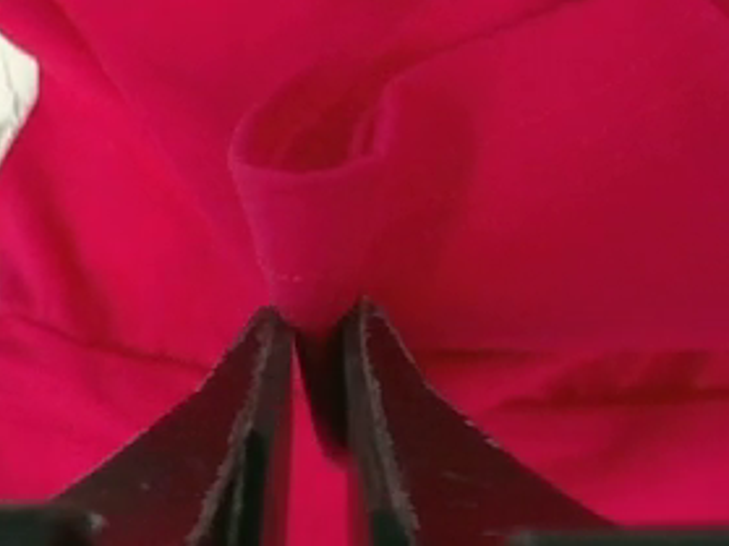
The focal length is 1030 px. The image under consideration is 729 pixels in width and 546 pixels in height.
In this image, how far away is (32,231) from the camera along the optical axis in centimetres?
22.4

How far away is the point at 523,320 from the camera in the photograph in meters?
0.176

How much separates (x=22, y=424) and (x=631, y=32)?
15.3 centimetres

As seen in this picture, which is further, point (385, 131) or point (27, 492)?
point (27, 492)

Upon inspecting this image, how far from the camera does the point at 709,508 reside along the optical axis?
182 millimetres

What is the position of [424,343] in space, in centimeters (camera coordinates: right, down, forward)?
(1.0, 1.2, 17.9)

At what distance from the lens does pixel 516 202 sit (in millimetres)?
172

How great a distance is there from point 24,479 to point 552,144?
13.9 centimetres

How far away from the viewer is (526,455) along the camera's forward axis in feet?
0.625

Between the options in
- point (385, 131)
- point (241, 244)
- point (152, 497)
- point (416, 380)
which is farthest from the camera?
point (241, 244)

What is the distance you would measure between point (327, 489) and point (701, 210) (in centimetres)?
9.3

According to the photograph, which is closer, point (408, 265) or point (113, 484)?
point (113, 484)

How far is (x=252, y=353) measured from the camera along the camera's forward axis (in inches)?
4.88

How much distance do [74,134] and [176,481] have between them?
0.151 meters

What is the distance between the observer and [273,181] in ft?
0.504

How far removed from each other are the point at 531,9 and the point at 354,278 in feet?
0.189

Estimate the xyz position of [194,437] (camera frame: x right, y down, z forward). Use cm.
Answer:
(-1.6, 1.5, 9.7)

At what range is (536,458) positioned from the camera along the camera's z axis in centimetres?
19.0

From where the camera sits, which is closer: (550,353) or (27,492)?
(550,353)

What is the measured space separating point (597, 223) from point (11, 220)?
13.0 cm

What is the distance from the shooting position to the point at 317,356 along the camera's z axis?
15.7cm

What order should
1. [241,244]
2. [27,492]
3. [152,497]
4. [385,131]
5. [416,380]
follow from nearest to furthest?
1. [152,497]
2. [416,380]
3. [385,131]
4. [241,244]
5. [27,492]

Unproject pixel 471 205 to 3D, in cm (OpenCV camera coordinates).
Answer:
(1.8, -1.2, 17.3)
